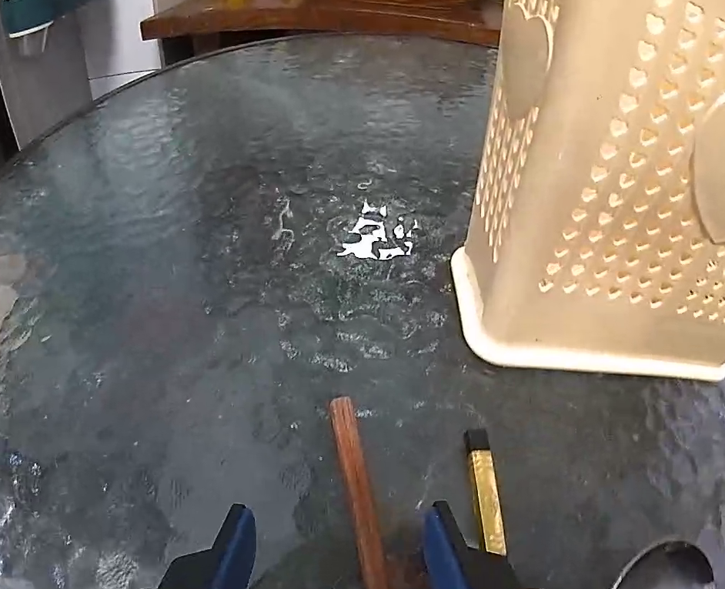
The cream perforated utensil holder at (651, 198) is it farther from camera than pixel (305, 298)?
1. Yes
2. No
2
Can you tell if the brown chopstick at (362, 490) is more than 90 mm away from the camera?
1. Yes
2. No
1
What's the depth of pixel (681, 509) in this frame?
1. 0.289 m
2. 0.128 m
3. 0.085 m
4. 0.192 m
2
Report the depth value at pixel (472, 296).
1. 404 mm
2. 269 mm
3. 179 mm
3
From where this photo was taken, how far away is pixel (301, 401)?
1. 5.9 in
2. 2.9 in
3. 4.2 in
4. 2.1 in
1
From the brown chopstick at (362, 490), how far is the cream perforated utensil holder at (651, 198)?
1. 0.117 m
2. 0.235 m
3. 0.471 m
1
